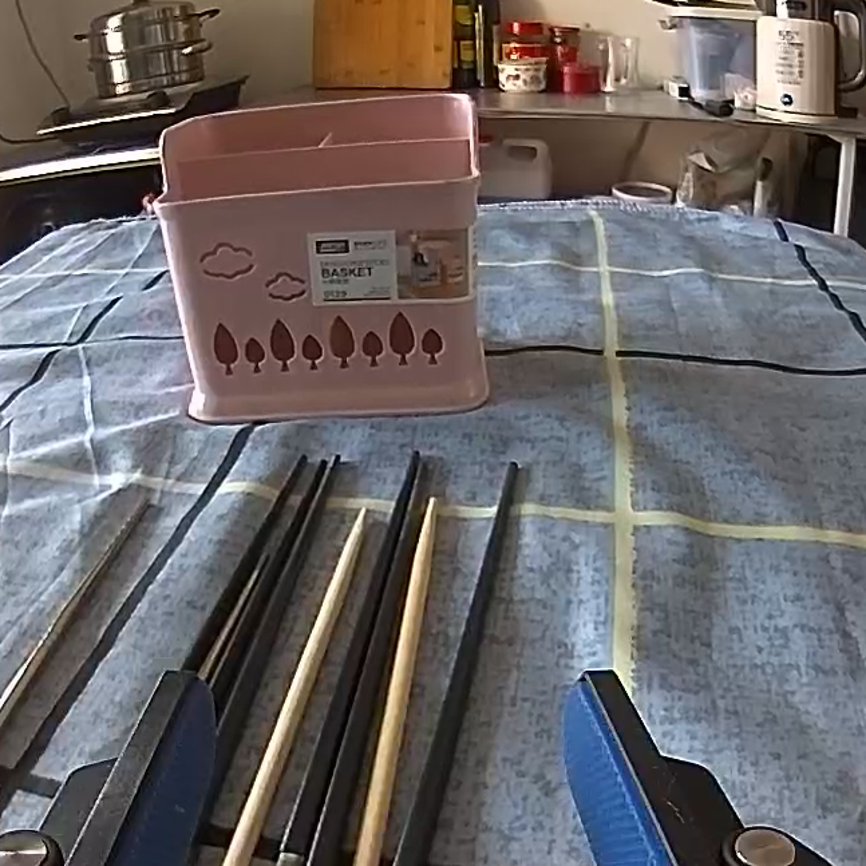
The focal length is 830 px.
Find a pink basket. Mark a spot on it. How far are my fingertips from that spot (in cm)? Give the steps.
Where the fingertips would meet: at (389, 712), depth: about 12.9 cm
Pink basket: at (317, 229), depth: about 34.7 cm
Forward = object depth - fingertip depth = 34.7 - 12.9 = 21.8 cm
Right of the fingertips: about -2.9 cm
Down from the fingertips: about -14.8 cm
Total distance = sqrt(forward^2 + right^2 + down^2) = sqrt(21.8^2 + (-2.9)^2 + (-14.8)^2) = 26.5 cm
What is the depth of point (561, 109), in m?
1.244
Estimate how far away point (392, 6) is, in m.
1.516
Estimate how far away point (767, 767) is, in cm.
19.7
